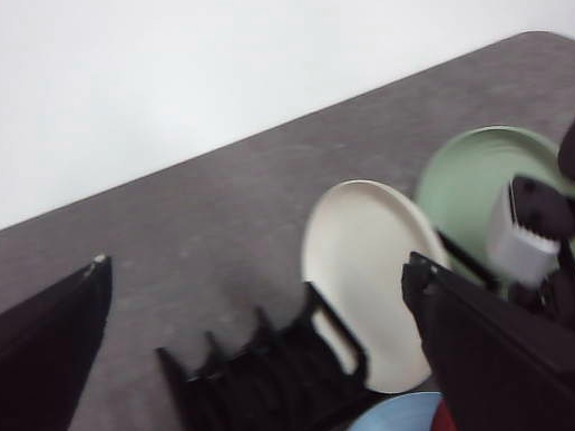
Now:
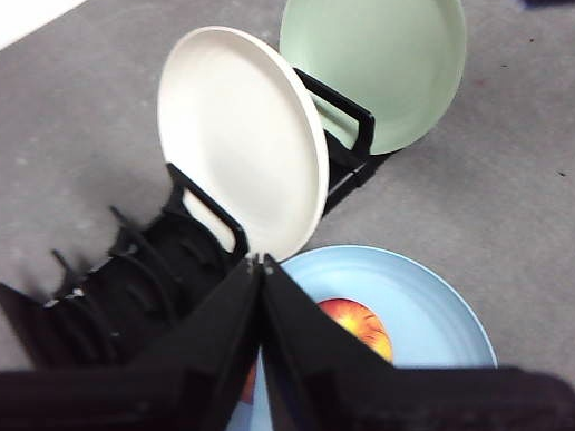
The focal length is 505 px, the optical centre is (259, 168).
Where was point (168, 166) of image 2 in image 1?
[306, 284]
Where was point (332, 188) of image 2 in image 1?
hidden
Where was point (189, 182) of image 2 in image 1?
[325, 301]
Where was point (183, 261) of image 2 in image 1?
[306, 370]
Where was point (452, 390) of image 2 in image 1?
on the gripper
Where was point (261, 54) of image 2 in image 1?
[408, 213]
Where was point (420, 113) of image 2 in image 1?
hidden
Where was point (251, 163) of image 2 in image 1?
[381, 298]
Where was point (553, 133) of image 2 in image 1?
out of view
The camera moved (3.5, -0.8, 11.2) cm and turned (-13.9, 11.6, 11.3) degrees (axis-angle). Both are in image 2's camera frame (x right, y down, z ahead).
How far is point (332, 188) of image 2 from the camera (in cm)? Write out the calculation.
Same point in image 1: hidden, so can't triangulate
Depth ≈ 48.0 cm
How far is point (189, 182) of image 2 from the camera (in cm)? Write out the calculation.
Same point in image 1: (325, 301)
Lens distortion: small
Without the rotation = (325, 301) rotated by (13.9, -11.6, -11.3) degrees = (234, 170)
Parallax in x = 234 − 189 = 45 px
Pixels from centre = 234 − 259 = -25 px
Depth = (focal length × move right − pixels from centre × move ahead) ÷ parallax = (505 × 3.5 − (-25) × 11.2) ÷ 45 = (1767.5 − (-280)) ÷ 45 = 2047.5 ÷ 45 = 45.5 cm
